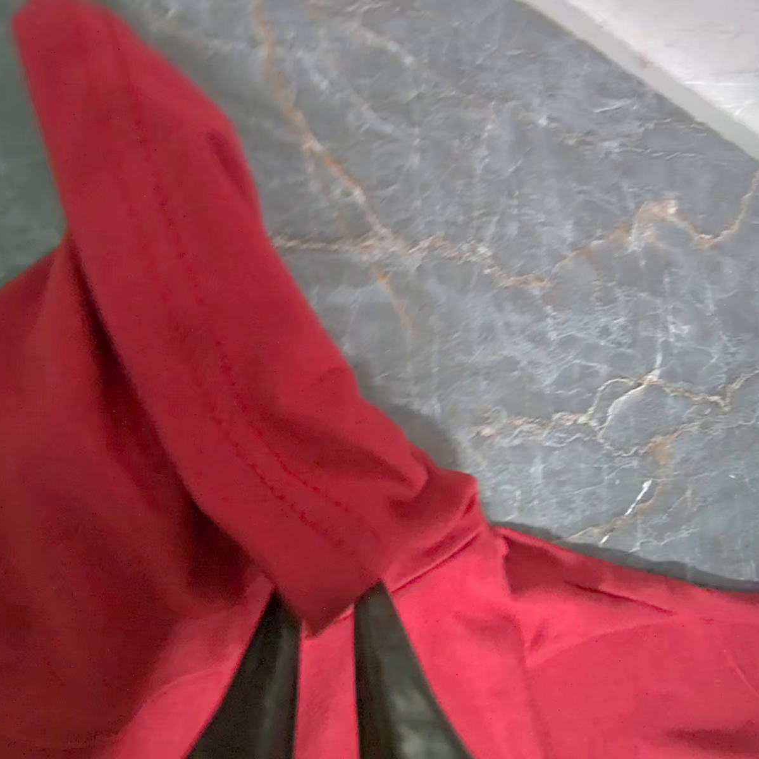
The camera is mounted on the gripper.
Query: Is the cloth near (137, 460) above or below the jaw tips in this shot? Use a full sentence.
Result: The cloth near (137, 460) appears above the jaw tips in the shot.
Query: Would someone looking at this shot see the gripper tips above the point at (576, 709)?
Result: Yes.
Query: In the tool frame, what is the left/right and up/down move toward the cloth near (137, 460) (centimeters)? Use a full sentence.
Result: To face the cloth head-on, the hand should translate 4.0 cm to the left and 3.0 cm up.
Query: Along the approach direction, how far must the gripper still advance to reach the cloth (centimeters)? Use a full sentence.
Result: The approach depth from the fingertips to the cloth is about 1.1 cm.
